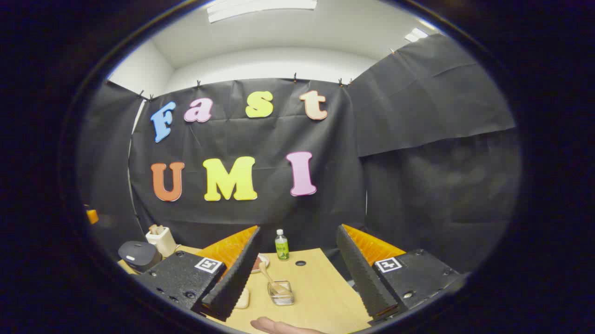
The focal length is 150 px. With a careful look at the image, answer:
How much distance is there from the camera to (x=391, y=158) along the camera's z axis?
72.1cm

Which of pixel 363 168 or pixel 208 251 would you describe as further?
pixel 363 168

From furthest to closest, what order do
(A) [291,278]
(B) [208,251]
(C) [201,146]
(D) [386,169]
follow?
(C) [201,146], (D) [386,169], (A) [291,278], (B) [208,251]

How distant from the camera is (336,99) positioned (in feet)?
3.213

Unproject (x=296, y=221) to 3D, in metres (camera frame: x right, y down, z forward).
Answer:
(-0.004, 0.374, 0.909)

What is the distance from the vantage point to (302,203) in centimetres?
92.3

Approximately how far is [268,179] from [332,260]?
2.775 feet

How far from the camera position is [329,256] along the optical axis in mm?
919

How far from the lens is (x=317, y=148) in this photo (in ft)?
3.093

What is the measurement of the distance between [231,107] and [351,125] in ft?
2.831

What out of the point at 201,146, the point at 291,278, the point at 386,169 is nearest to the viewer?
the point at 291,278

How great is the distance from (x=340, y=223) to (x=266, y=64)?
182.4 cm

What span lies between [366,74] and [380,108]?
0.345m

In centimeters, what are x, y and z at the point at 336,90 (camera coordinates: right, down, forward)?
(31.5, -72.1, 100.5)

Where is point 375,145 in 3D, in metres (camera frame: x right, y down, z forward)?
(0.485, -0.170, 0.827)

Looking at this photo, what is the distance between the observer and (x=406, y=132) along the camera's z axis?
591 mm

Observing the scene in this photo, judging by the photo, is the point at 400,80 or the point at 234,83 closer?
the point at 400,80

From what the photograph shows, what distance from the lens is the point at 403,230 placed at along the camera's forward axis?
60.1cm

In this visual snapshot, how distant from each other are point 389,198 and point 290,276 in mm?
710

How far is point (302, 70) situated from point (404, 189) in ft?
4.319

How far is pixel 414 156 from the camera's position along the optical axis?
0.567 meters

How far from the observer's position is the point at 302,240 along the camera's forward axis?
90.3 centimetres
